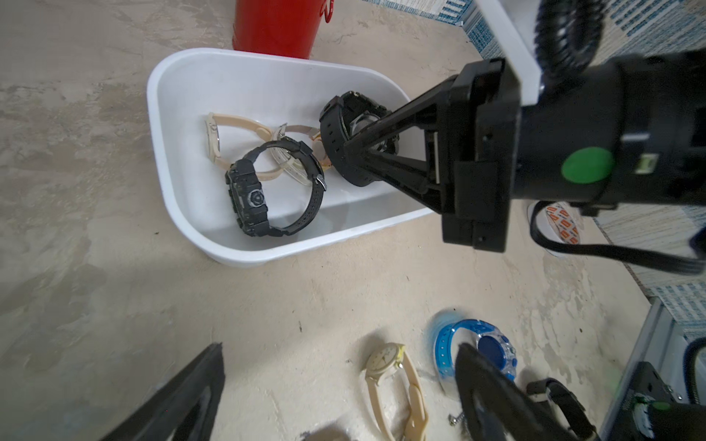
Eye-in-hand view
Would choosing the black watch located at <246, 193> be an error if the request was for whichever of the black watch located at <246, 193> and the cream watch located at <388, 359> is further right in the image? Yes
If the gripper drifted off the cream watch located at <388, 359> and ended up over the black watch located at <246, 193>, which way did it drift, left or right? Left
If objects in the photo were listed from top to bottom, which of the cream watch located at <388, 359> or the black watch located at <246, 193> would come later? The cream watch
